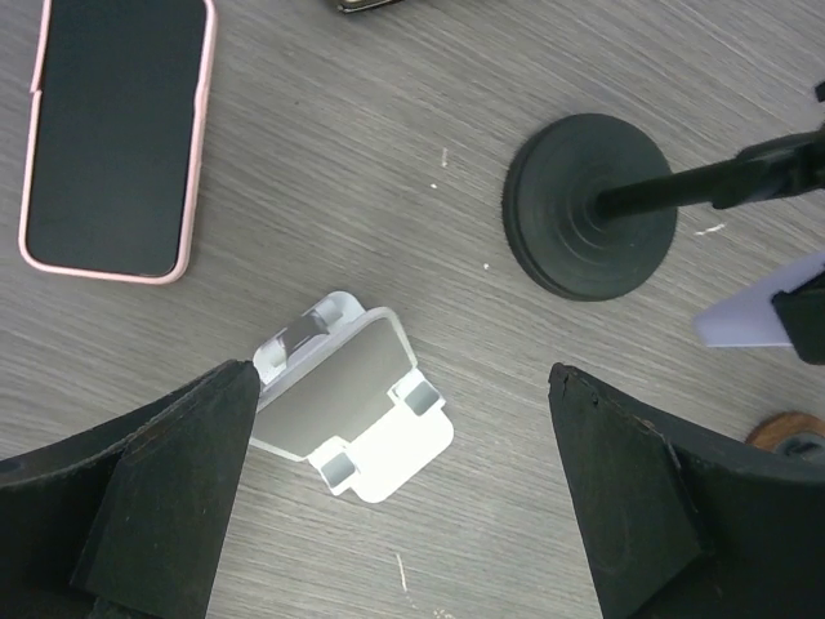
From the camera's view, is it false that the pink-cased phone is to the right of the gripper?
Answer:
yes
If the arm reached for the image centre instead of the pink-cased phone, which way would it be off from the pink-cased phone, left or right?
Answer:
right
